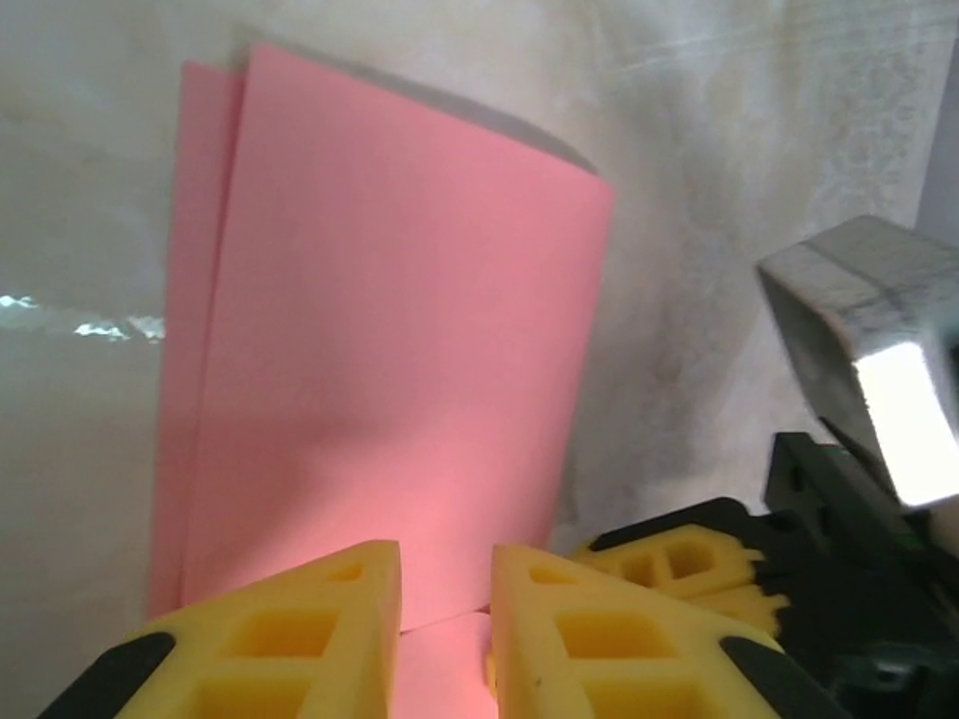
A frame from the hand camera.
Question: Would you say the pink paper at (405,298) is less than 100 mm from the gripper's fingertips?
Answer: yes

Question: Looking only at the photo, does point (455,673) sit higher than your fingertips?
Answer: no

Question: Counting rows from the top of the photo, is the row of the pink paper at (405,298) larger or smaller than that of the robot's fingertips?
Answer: smaller

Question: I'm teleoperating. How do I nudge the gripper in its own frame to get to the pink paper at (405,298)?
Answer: left by 8 mm / up by 31 mm / forward by 34 mm

